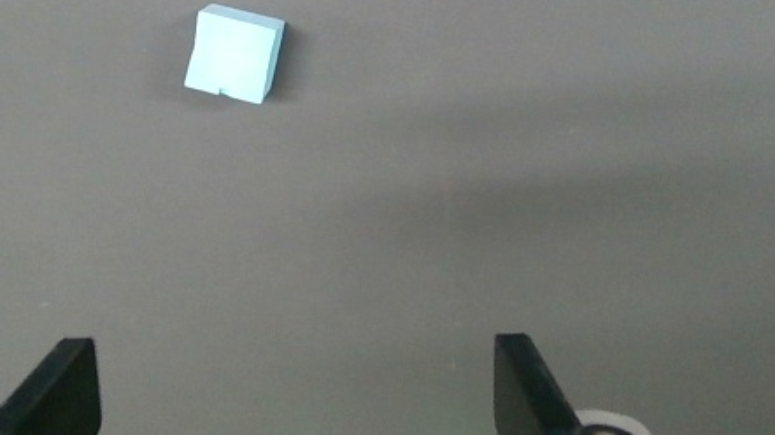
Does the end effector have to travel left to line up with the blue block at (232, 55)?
yes

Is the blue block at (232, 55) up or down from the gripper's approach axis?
up

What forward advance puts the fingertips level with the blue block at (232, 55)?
approx. 14.3 in

